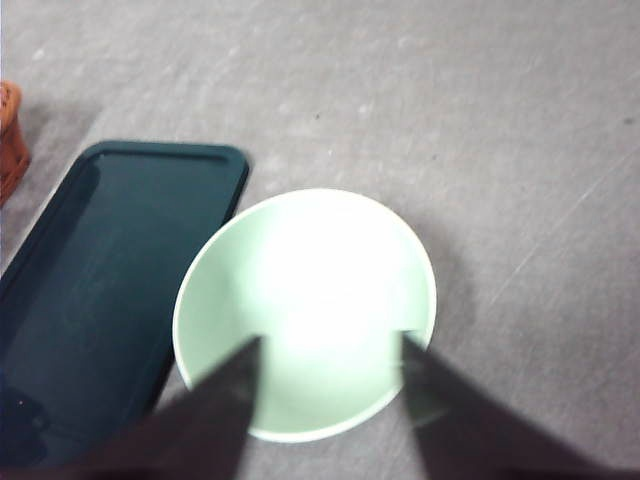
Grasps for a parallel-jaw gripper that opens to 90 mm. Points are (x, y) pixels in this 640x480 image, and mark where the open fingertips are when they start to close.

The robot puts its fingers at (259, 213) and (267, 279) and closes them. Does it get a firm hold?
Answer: Yes

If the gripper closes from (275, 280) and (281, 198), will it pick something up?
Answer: Yes

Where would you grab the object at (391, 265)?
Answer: [[370, 307], [477, 301]]

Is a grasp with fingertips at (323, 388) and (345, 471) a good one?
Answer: Yes

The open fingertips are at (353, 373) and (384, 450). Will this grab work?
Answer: Yes

